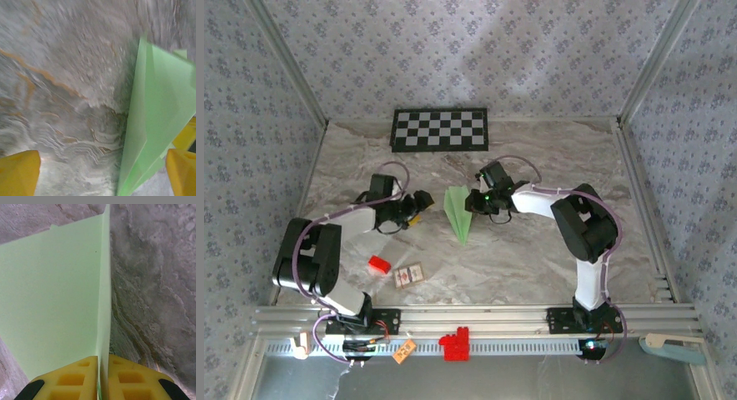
Q1. As seen by the hand camera, should the hand move up or down to line up on the plane at [50, 294]? Tell me briefly.
A1. Looks like up.

Q2. Question for the scene: gripper goes 7 in ahead in its facing direction — is the plane at [50, 294] still beyond it?
A2. No

Q3. Quick one: is the plane at [50, 294] leftward of the tool tip?
A3. Yes

